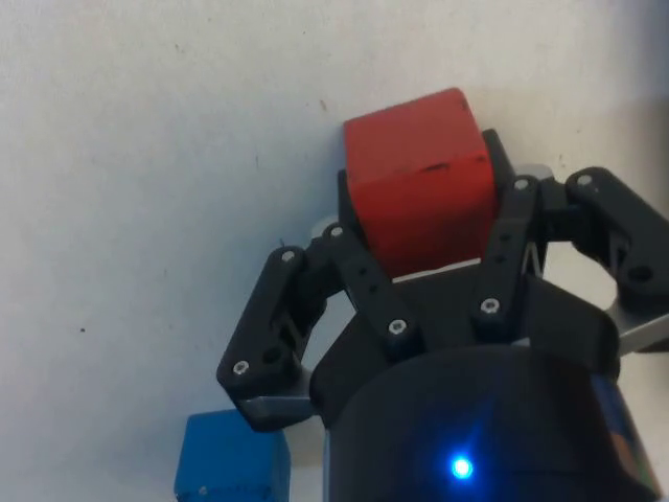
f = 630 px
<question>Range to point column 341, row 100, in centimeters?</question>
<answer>25.2</answer>
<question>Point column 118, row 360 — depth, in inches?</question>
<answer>13.2</answer>
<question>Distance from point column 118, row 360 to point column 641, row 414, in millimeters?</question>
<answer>299</answer>
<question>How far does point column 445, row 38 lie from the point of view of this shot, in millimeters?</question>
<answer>238</answer>
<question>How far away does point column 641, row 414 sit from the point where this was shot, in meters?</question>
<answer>0.377</answer>
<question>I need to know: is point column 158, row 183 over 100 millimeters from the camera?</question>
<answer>Yes.</answer>
